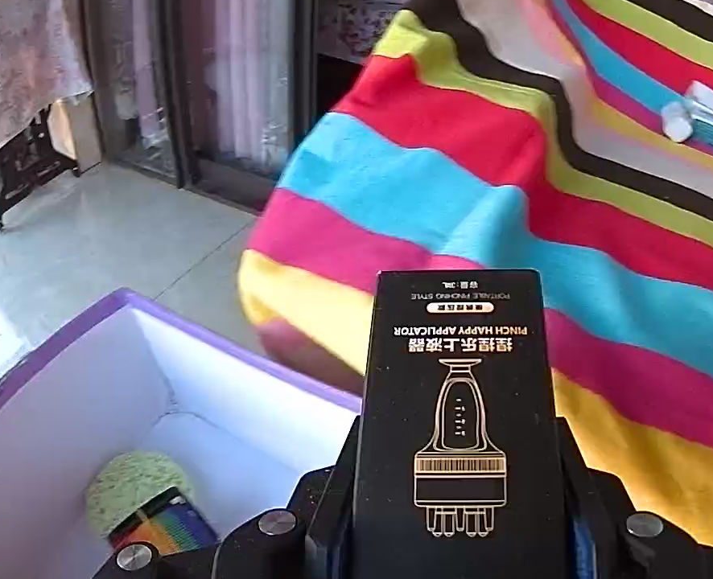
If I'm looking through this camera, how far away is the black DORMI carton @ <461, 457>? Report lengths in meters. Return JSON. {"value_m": 0.093}
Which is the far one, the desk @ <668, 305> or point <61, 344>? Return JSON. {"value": "point <61, 344>"}
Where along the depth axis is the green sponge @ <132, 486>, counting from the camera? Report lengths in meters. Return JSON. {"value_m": 0.287}
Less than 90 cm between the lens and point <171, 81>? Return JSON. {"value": false}
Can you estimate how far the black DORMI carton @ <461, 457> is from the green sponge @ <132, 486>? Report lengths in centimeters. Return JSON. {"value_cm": 27.5}
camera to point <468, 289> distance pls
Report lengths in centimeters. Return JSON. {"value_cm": 12.1}
